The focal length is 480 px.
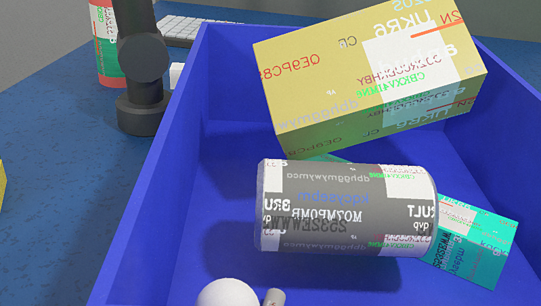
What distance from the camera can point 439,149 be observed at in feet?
1.81

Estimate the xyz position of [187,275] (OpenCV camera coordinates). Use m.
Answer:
(-0.063, 0.092, 0.365)

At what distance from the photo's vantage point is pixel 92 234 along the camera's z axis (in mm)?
401

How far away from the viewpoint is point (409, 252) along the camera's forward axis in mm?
331

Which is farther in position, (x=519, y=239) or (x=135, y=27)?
(x=135, y=27)

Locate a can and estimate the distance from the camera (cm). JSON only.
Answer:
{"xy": [344, 208], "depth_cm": 31.8}

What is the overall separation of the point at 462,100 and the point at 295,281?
19.9 cm

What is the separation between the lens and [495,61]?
470 millimetres

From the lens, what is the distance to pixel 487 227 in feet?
1.23

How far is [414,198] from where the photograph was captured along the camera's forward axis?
0.32 metres

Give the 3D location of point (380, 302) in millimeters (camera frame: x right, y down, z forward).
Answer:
(80, 109, 353)

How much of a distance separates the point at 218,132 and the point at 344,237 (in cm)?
27.1

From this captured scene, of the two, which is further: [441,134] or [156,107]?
[441,134]

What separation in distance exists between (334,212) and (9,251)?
0.26 metres

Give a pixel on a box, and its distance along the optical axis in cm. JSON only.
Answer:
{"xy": [370, 74], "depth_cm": 37.5}

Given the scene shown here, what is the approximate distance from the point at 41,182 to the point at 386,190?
0.33m

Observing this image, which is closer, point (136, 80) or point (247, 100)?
point (136, 80)

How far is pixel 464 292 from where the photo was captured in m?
0.37

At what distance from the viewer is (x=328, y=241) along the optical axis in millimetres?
324
